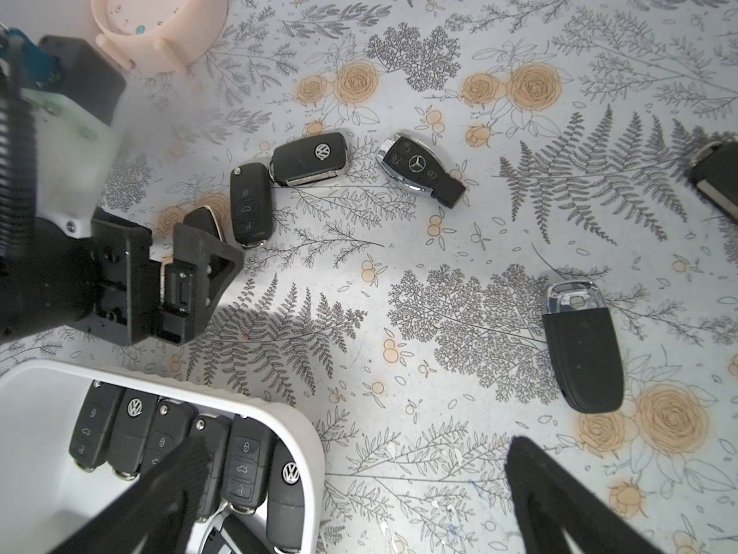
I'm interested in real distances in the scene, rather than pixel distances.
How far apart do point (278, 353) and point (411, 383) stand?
10.6 cm

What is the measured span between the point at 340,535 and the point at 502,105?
1.078 feet

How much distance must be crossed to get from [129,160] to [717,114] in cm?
49.5

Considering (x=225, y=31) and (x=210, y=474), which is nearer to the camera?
(x=210, y=474)

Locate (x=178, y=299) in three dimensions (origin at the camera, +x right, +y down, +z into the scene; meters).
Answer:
(-0.118, 0.013, 0.188)

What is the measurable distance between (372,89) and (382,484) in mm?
298

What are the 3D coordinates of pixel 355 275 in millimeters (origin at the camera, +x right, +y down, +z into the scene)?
(-11, -1, 250)

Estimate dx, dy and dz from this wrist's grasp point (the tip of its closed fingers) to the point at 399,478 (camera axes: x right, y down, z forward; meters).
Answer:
(0.025, 0.081, 0.125)

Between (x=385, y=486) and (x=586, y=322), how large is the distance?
171 mm

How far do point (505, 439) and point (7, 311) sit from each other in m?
0.284

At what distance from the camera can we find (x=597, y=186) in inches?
9.29

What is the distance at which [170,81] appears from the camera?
1.020 feet

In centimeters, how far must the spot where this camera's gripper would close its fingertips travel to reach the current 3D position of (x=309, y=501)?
9.6

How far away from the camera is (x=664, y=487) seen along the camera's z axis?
0.655 feet

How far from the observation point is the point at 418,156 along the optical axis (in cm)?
24.3

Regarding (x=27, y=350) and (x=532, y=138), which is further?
(x=27, y=350)

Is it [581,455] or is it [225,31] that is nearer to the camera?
[581,455]

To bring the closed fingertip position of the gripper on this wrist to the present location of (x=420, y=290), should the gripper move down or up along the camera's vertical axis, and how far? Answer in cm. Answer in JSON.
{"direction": "up", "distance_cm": 4.1}

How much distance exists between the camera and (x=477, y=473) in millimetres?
214

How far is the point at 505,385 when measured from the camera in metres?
0.221

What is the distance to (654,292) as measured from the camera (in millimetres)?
219

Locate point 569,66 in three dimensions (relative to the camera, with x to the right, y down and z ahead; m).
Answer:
(0.159, -0.157, 0.255)

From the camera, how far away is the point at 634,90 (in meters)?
0.245

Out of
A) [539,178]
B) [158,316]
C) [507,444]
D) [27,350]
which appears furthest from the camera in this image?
[27,350]

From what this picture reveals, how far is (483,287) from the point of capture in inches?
9.24

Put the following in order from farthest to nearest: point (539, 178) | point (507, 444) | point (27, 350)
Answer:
1. point (27, 350)
2. point (539, 178)
3. point (507, 444)

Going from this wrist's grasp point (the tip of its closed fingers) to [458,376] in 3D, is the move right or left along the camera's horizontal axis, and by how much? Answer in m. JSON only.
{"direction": "right", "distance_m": 0.067}
